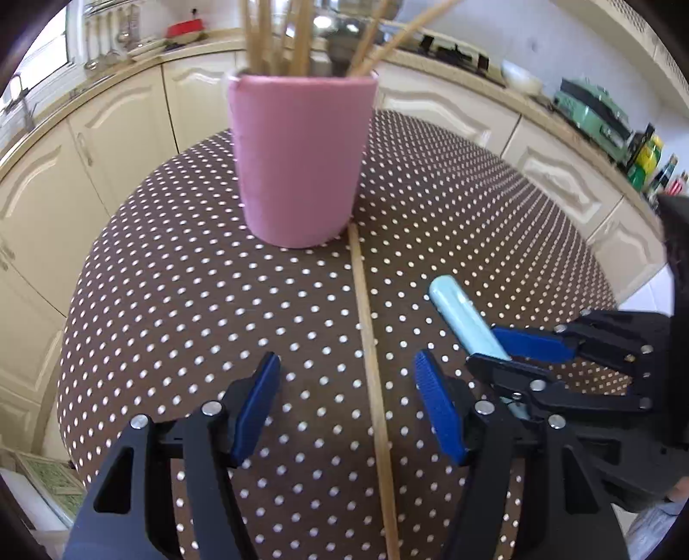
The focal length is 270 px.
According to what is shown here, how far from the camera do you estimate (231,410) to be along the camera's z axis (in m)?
0.07

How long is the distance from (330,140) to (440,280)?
0.361 feet

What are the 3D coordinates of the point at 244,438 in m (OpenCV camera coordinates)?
(-0.031, 0.046, 0.068)

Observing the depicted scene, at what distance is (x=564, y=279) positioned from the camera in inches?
8.20

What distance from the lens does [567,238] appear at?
0.25 meters

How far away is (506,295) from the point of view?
18.4cm

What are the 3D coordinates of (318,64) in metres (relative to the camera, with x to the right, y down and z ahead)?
(-0.018, -0.145, 0.126)

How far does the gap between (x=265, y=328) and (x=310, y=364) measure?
3.3 centimetres

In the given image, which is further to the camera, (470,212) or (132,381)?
(470,212)

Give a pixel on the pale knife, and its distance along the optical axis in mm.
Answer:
[467,317], 153 mm

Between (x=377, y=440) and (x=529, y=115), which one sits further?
(x=529, y=115)

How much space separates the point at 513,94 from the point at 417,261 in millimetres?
638

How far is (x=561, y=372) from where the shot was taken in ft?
0.50

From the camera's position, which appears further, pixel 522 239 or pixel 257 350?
pixel 522 239

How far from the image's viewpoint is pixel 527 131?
45.5 cm

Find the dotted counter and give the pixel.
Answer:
(172, 302)

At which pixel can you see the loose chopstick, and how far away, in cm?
[370, 371], 13.7 cm

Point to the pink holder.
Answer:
(302, 160)

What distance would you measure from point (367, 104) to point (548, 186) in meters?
0.72

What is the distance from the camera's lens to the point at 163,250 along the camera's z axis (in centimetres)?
16.4

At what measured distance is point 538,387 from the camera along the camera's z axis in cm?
9.5
